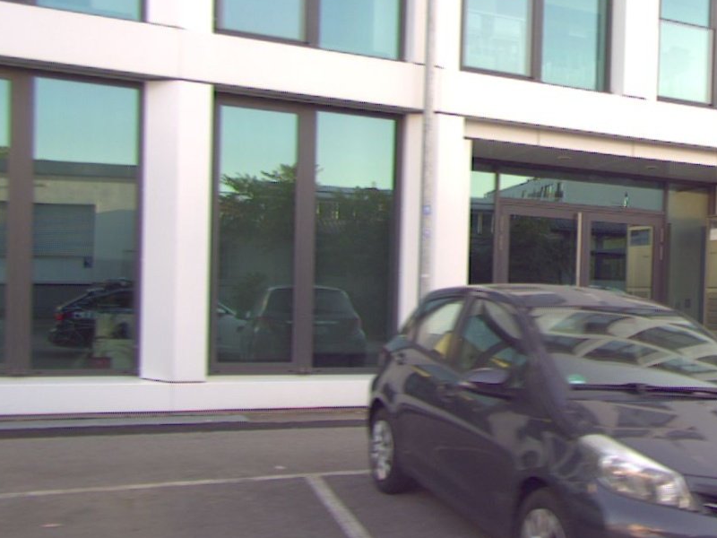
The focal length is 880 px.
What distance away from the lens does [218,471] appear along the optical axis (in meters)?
6.97

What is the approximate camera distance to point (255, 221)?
1060 inches

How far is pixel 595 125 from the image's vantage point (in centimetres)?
1059

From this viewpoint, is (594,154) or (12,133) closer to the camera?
(12,133)

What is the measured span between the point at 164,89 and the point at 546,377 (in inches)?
250

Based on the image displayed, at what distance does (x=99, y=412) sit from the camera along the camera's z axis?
9.35 m

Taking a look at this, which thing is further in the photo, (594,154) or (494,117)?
(594,154)

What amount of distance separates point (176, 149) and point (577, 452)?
262 inches

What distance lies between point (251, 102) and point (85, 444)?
3887 millimetres

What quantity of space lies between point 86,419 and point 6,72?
3.27 meters

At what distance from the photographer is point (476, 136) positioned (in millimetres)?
10665

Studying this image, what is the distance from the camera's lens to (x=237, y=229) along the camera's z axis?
28.7 m

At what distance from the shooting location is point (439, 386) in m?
5.39

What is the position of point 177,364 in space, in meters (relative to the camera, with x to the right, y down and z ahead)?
(-1.75, 0.94, 9.48)

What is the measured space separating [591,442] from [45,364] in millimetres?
7037

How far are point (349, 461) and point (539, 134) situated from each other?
5116 millimetres

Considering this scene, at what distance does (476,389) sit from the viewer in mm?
4613

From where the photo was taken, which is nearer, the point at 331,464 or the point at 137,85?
the point at 331,464

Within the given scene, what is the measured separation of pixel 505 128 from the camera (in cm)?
1057

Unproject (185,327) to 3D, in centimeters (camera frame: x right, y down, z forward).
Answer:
(-167, 58, 950)

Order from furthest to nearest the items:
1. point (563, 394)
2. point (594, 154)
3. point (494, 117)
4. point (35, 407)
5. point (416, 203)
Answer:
point (594, 154) > point (494, 117) > point (416, 203) > point (35, 407) > point (563, 394)

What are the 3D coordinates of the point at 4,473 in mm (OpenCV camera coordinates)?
(-2416, 1401, 6890)

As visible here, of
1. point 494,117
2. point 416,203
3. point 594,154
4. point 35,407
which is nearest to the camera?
point 35,407
